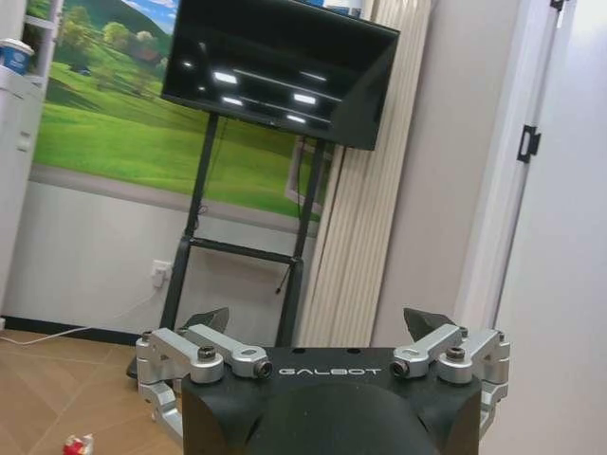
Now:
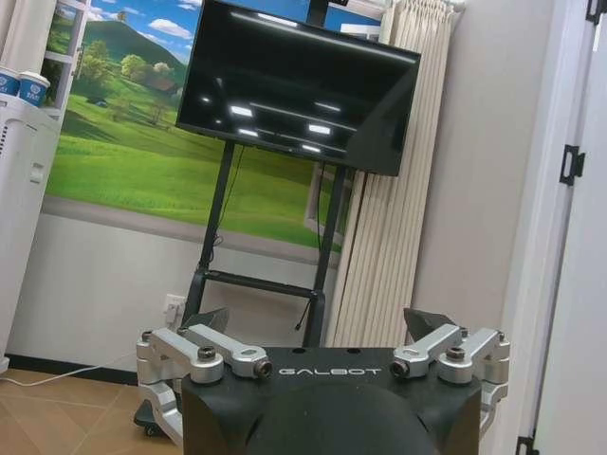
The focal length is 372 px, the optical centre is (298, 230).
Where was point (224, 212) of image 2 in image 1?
[208, 183]
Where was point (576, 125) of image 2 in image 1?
[535, 106]
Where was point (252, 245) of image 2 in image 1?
[236, 214]
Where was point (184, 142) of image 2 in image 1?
[169, 113]
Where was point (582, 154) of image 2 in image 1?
[538, 134]
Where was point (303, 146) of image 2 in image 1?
[286, 116]
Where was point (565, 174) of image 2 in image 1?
[523, 153]
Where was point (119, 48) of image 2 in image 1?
[101, 15]
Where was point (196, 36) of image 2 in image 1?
[179, 6]
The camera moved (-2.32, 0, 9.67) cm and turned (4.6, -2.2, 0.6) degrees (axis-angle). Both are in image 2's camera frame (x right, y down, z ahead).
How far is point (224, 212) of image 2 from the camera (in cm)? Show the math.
Same point in image 1: (208, 183)
Lens distortion: small
Without the rotation = (208, 183) rotated by (-4.6, 2.2, -0.6) degrees = (223, 214)
Parallax in y = 214 − 212 = 2 px, too small to triangulate
Depth ≈ 175.2 cm
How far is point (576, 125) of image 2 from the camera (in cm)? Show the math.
Same point in image 1: (535, 106)
Lens distortion: small
Without the rotation = (535, 106) rotated by (-4.6, 2.2, -0.6) degrees = (548, 133)
Parallax in x = 548 − 576 = -28 px
Pixels from centre = 548 − 298 = 250 px
Depth = (focal length × move right − pixels from centre × move ahead) / parallax = (372 × (-2.32) − 250 × 9.67) / (-28) = (-863.04 − 2417.5) / (-28) = -3280.54 / (-28) = 117.2 cm
